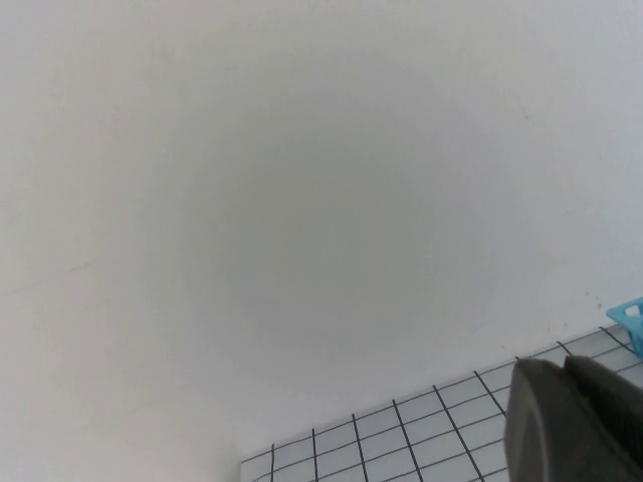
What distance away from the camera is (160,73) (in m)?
0.58

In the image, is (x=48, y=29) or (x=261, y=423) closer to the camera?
(x=48, y=29)

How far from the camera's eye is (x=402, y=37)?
0.59m

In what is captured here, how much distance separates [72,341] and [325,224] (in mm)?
294

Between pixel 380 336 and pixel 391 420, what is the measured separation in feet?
0.33

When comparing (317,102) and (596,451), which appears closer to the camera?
(596,451)

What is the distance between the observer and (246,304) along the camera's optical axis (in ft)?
2.17

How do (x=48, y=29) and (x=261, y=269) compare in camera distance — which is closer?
(x=48, y=29)

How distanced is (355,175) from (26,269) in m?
0.34

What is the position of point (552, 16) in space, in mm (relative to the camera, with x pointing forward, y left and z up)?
(603, -222, 228)

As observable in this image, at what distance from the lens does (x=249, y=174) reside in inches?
24.27

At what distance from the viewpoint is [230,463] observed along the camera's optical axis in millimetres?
720

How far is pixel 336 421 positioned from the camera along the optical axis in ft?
2.38

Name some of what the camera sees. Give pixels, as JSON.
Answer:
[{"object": "rack", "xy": [631, 313]}]

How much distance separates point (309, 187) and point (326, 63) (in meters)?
0.12

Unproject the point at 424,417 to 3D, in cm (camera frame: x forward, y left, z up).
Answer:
(68.6, -11.2, -18.8)

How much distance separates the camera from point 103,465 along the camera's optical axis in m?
0.70

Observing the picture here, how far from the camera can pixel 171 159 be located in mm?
603
